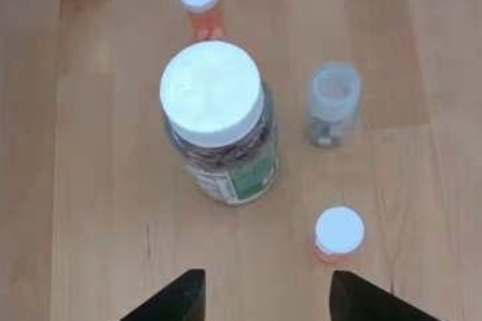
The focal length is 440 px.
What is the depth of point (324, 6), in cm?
34.1
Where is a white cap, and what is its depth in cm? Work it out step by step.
Pixel: (211, 92)
Endpoints: (189, 46), (235, 139)
Apparent size = √((235 - 189)² + (139 - 46)²) = 104 px
True size ≈ 5.2 cm
Depth = focal length · true size / apparent size = 440 · 5.2 / 104 = 22.0 cm
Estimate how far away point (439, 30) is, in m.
0.327
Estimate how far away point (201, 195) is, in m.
0.320
